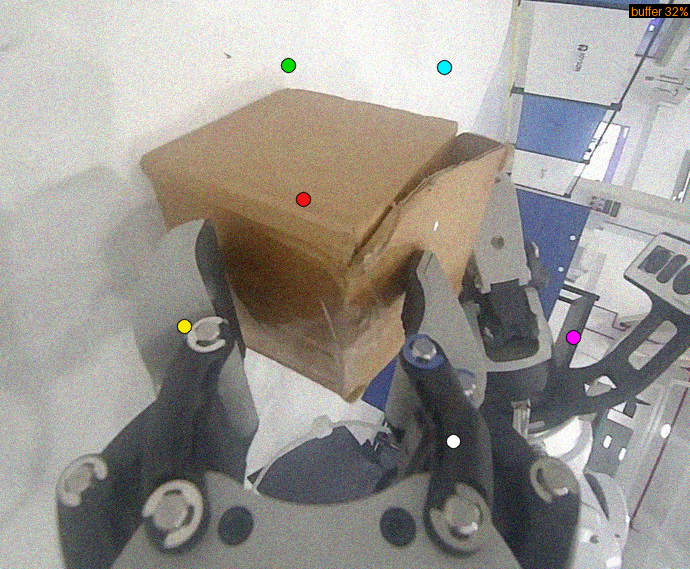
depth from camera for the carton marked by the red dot Estimated at 4.1 inches.
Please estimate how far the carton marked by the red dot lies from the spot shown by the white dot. It comes to 2.7 inches.
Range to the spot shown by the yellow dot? Roughly 3.6 inches from the viewpoint.
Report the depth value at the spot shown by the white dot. The depth is 2.9 inches.
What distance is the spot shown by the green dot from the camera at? Maybe 6.5 inches.
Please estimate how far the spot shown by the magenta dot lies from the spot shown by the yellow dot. Somewhere around 72.2 inches.
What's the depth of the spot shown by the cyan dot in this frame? I'd estimate 13.8 inches.
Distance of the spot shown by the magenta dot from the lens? The spot shown by the magenta dot sits about 64.0 inches away.
